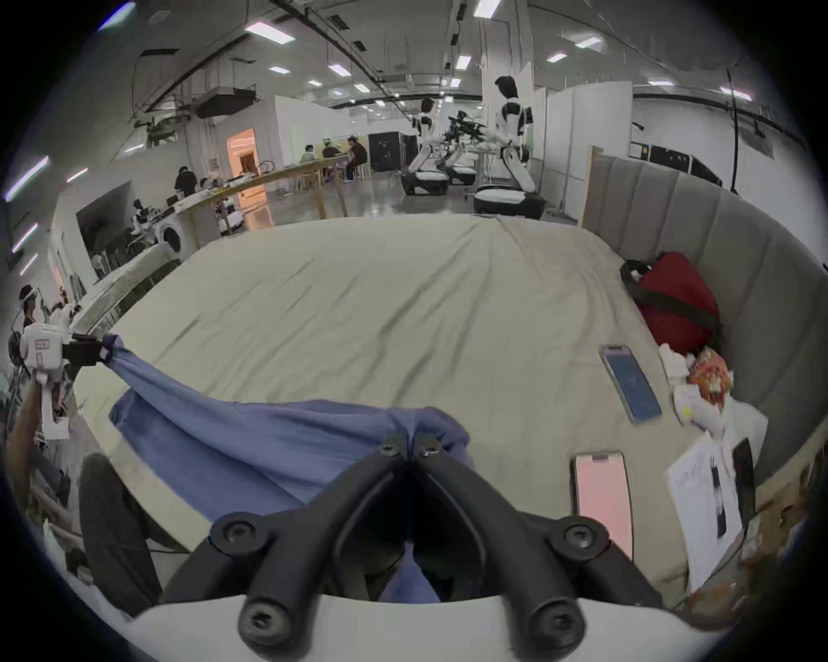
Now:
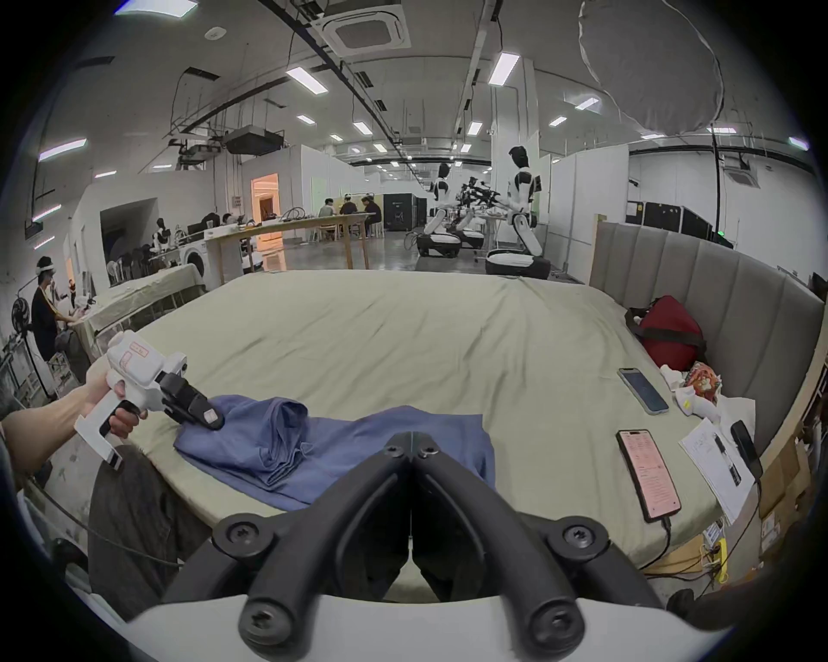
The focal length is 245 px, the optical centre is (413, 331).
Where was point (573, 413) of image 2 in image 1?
[514, 420]
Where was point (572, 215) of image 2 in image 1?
[569, 151]
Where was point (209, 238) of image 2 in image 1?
[180, 210]
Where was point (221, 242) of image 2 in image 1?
[192, 211]
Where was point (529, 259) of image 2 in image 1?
[520, 195]
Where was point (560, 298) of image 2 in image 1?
[541, 243]
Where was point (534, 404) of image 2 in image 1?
[458, 402]
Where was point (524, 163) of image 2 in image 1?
[512, 93]
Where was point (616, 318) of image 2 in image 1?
[610, 271]
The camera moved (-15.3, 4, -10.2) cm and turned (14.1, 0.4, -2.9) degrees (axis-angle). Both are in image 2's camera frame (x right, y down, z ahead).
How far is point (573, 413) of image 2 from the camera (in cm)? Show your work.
Same point in image 1: (514, 420)
Lens distortion: too large to triangulate
Depth: about 33.7 cm
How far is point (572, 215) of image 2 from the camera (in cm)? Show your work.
Same point in image 1: (569, 151)
Lens distortion: too large to triangulate
Depth: about 258.5 cm
